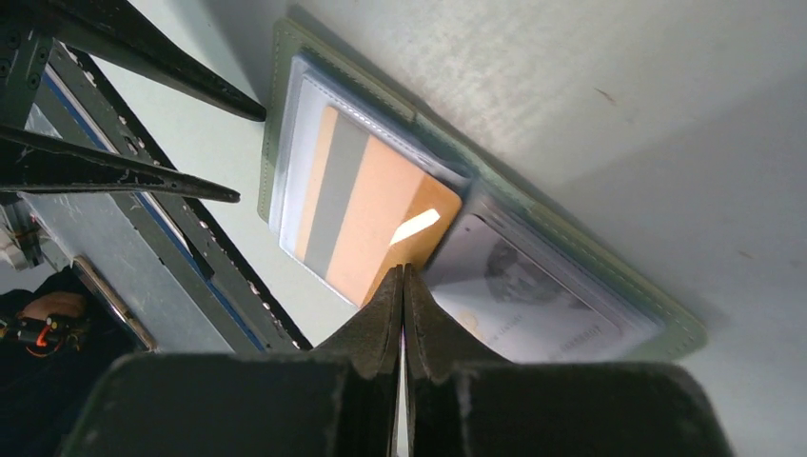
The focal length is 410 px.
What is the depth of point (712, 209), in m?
0.09
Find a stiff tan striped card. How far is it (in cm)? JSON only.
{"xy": [379, 208], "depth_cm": 14.5}
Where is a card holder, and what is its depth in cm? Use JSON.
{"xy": [681, 337], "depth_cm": 11.2}
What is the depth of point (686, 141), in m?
0.09
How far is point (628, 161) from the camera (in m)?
0.10
